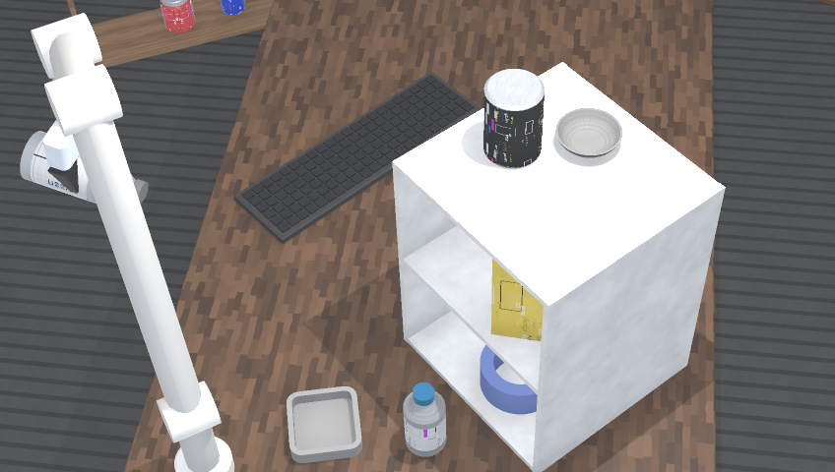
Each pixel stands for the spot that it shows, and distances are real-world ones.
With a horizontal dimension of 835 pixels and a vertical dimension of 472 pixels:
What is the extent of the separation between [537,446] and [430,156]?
1.371 feet

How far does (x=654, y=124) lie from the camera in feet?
7.469

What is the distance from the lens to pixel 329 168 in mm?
2210

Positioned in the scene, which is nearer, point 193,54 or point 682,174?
point 682,174

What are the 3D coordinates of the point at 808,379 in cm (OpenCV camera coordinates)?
(78.1, 28.6, 266.7)

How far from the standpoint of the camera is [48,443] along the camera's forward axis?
262.4 cm

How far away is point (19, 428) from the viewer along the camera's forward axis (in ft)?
8.694

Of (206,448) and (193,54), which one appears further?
(193,54)

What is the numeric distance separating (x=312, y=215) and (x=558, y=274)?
2.180 feet

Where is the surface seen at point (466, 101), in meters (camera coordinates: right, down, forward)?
(0.084, -0.232, 2.304)

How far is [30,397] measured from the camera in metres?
2.696

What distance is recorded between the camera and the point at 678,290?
1766 millimetres

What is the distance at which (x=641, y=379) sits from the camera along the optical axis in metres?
1.873

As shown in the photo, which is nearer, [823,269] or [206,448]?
[206,448]

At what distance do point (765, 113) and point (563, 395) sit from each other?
5.347 ft

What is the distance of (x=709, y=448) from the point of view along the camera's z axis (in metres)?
1.863

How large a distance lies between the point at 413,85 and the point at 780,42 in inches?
53.05
